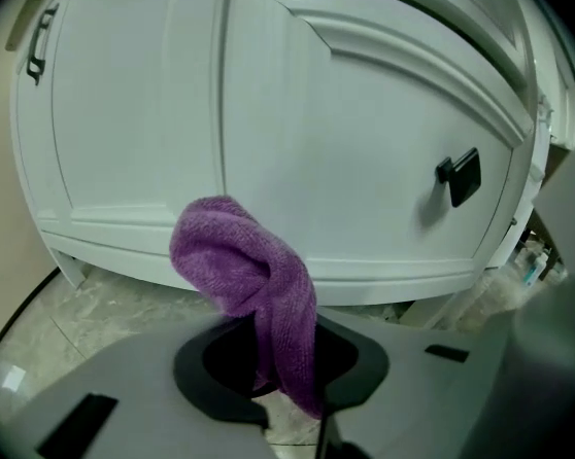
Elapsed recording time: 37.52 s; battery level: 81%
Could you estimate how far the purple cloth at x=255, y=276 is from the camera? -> approx. 0.088 metres
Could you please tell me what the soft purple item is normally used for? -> Wiping or drying things
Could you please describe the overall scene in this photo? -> A gripper is seen close up with a purple cloth between its dark fingertips. Behind it is a white cabinet with dark hardware, standing above a pale tiled floor.
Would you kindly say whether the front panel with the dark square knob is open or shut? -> The panel with the dark square knob is shut.
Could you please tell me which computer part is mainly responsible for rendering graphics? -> The graphics processing unit (GPU)
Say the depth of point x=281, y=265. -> approx. 0.082 metres
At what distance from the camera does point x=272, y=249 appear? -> approx. 0.084 metres
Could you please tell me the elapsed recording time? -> The elapsed recording time is 37.52 seconds.
